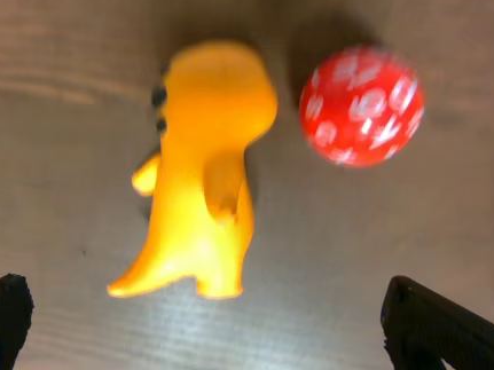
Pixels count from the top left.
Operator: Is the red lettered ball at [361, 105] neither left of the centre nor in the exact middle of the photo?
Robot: yes
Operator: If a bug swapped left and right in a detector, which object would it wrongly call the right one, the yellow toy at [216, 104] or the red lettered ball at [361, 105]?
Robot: the yellow toy
